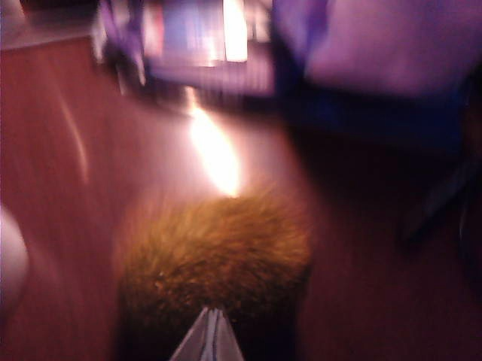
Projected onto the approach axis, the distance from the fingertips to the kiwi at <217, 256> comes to 5 cm.
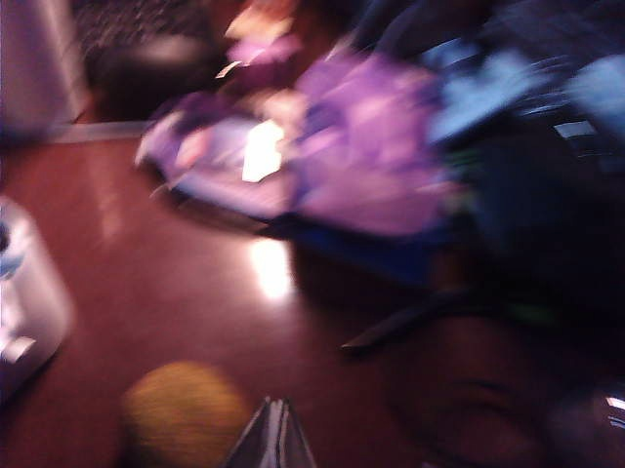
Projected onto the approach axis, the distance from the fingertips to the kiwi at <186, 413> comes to 7 cm.
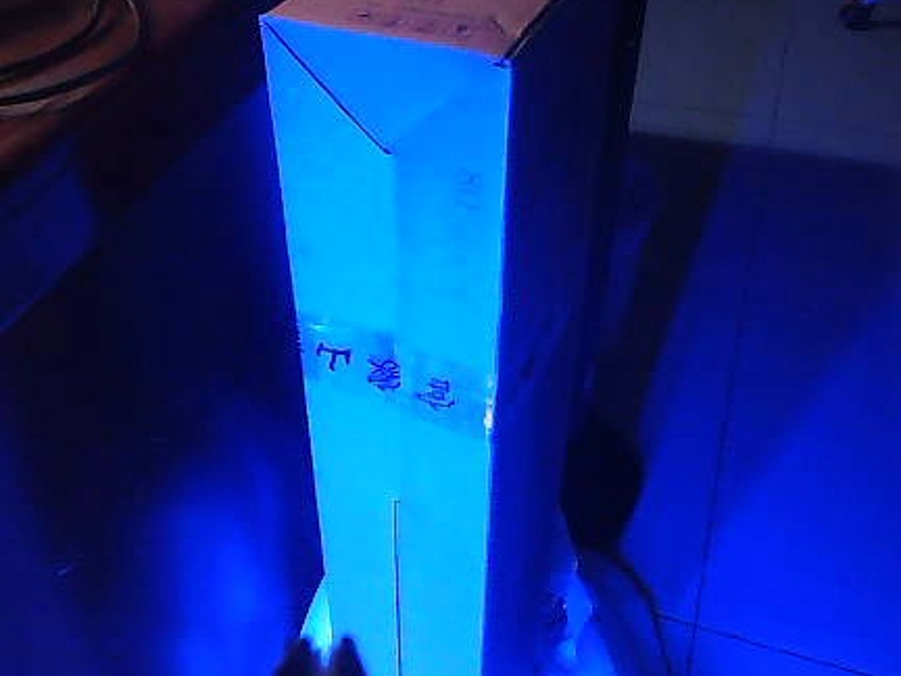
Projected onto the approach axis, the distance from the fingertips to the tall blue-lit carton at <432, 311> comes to 31 cm.
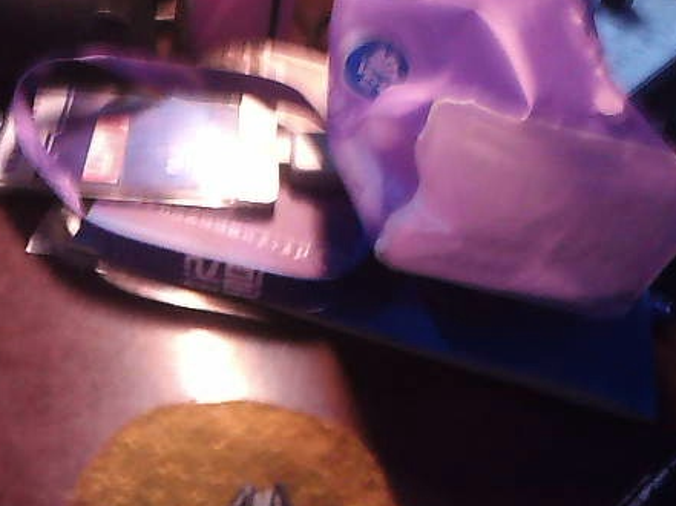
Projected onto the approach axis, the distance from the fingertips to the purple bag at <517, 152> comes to 11 cm.
